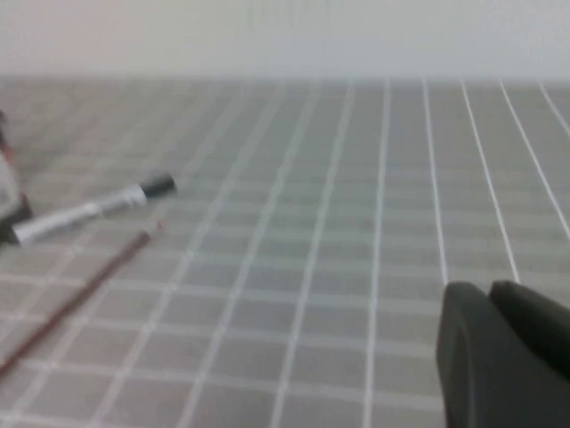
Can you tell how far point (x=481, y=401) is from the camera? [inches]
Looks like 2.9 inches.

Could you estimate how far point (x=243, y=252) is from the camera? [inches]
Depth: 16.8 inches.

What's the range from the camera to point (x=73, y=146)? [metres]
Around 0.626 metres.

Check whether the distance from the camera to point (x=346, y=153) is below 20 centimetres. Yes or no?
No.

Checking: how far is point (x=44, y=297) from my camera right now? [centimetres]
It's about 39.6 centimetres away.

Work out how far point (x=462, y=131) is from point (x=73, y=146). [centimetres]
~43.7 centimetres

